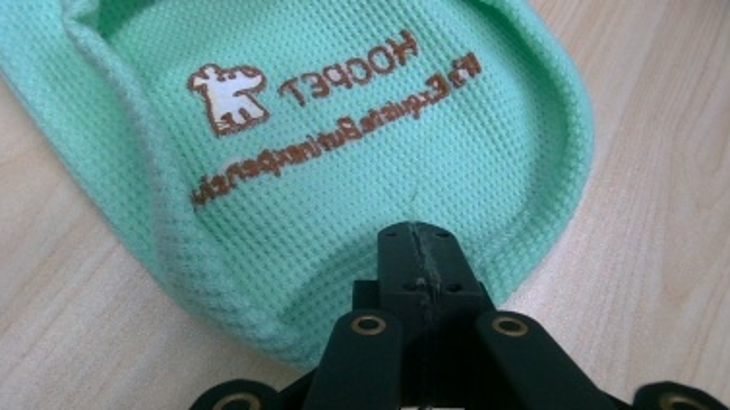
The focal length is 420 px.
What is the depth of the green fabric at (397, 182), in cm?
10.1
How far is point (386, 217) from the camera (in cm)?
9.9
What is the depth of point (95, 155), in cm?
9.0
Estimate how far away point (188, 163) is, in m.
0.093
